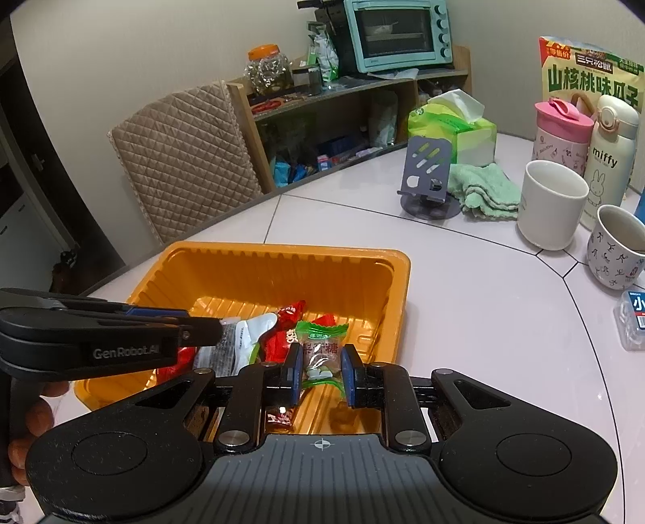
- estimated 3D distance, point (74, 289) to point (249, 323) (millimeters): 2454
- depth at point (380, 271) (millimeters): 246
- depth of point (132, 112) (millimeters): 862
- more distant: point (74, 289) or point (200, 353): point (74, 289)
- point (249, 323)/point (328, 204) farther from lens: point (328, 204)
- point (490, 206) distance from viewpoint (millimeters): 341
